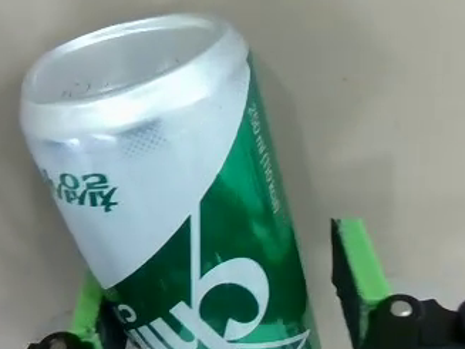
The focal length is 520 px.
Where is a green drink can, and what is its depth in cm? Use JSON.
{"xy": [147, 128], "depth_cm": 8.9}
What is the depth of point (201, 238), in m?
0.098
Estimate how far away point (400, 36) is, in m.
0.150
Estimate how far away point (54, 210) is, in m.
0.151
